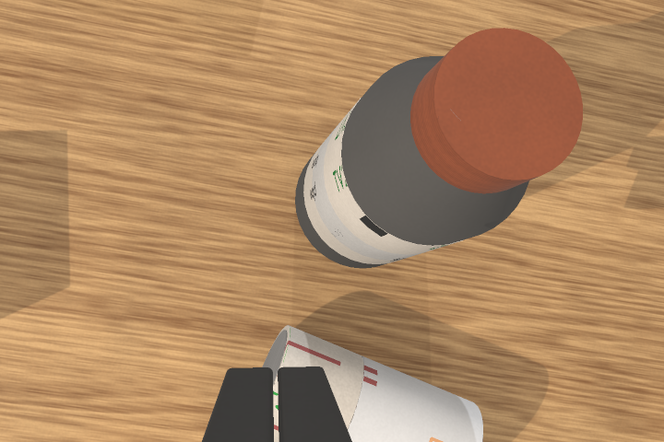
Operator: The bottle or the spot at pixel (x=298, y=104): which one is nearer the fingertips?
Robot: bottle
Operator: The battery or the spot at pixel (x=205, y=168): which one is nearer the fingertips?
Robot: battery
